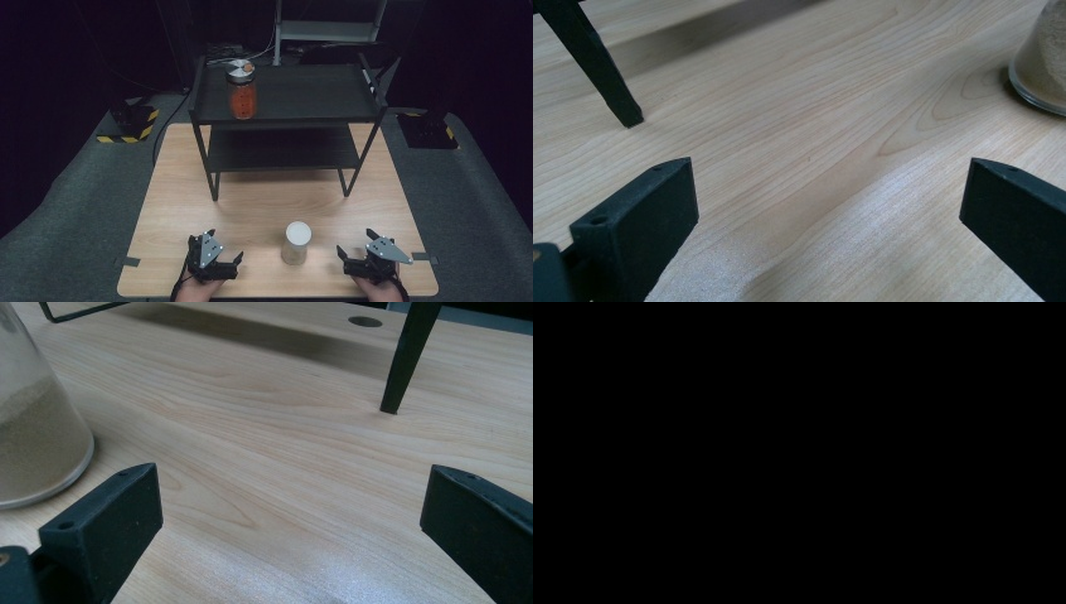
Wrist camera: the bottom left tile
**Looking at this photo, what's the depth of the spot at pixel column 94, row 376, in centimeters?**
18 cm.

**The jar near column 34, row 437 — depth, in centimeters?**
10 cm.

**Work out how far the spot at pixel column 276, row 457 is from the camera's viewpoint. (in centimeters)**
14 cm.

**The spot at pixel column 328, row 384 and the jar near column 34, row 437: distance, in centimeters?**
17 cm.

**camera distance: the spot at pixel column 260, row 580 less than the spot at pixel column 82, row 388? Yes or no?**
Yes.

